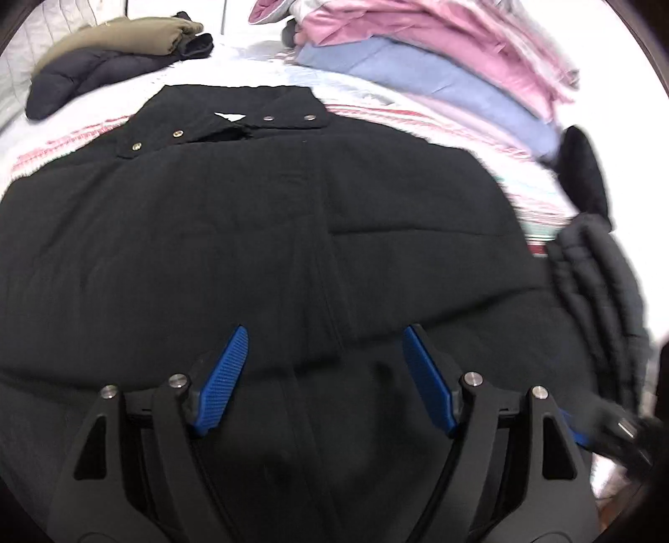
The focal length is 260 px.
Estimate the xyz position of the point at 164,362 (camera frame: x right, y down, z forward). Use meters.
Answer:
(-0.084, 0.051, 0.110)

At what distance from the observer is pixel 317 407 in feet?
0.370

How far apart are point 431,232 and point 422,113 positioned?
387mm

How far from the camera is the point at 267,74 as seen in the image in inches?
15.16

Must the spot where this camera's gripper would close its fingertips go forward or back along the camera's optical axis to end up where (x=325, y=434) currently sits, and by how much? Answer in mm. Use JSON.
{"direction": "back", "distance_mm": 26}

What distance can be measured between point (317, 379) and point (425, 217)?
0.468ft

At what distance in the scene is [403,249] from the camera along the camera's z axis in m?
0.169

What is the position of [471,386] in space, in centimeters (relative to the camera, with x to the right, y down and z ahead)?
(4.9, 4.0, 6.8)

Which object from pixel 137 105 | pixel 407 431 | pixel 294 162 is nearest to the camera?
pixel 407 431

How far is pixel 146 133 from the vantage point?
0.690 ft

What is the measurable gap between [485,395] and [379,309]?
0.281 feet

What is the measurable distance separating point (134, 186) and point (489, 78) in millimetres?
639

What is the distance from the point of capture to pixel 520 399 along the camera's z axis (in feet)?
0.201

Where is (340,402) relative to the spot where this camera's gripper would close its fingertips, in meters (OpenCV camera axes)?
(0.009, 0.033, -0.015)

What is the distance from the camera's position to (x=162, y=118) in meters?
0.227

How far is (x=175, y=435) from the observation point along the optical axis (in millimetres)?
49

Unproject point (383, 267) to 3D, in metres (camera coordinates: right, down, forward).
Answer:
(0.038, 0.001, 0.160)

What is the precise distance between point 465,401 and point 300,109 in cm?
33.2

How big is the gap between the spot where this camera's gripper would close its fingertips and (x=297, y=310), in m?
0.019

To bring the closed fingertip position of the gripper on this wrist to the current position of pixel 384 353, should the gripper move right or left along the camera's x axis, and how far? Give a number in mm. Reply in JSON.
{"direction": "right", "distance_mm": 33}

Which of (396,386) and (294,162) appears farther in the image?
(294,162)

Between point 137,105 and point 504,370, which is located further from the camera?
point 137,105

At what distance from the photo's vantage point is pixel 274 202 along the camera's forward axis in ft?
0.568

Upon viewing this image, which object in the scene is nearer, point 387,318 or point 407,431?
point 407,431

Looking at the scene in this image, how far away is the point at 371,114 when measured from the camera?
0.380m

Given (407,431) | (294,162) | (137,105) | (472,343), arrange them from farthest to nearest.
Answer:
(137,105)
(294,162)
(472,343)
(407,431)

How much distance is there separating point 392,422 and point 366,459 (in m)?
0.024
